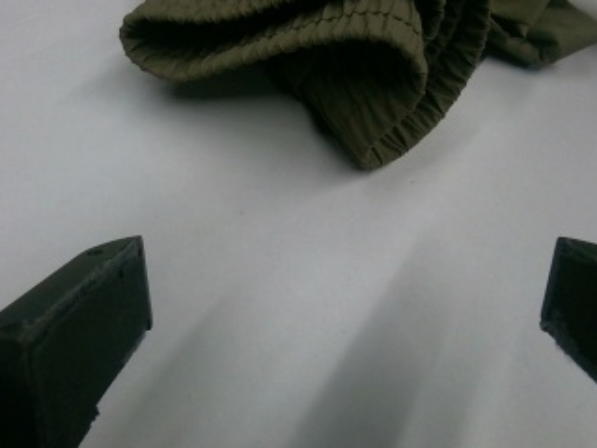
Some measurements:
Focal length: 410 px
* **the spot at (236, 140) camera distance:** 6.5 inches
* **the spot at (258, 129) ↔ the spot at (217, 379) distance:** 4.0 inches
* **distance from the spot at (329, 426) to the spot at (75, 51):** 7.0 inches
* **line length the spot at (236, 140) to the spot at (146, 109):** 1.5 inches
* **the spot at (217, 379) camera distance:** 4.6 inches
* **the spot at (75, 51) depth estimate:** 6.9 inches
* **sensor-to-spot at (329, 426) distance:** 4.5 inches
